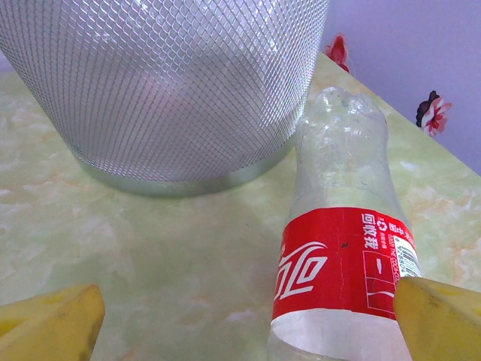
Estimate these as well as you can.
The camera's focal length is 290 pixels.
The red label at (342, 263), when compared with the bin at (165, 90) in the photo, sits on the right.
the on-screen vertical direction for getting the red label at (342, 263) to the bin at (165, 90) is up
